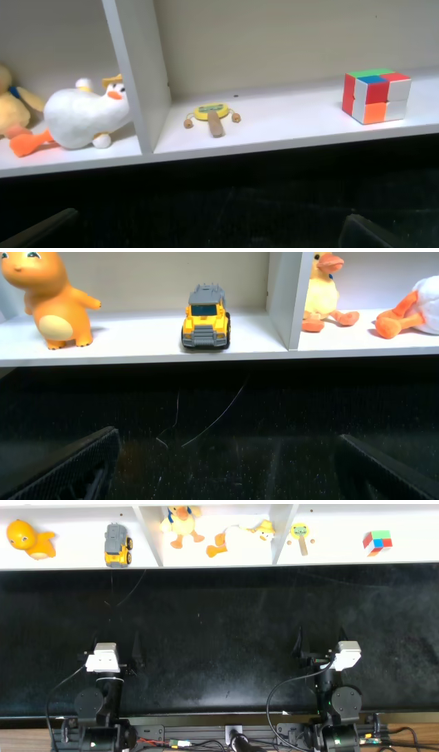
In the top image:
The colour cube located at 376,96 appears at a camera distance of 33.1 cm.
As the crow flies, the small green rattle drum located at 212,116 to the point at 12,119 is 29.5 cm.
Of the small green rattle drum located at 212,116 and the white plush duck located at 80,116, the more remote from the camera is the small green rattle drum.
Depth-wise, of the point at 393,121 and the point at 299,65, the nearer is the point at 393,121.
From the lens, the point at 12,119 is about 38.8 cm away.
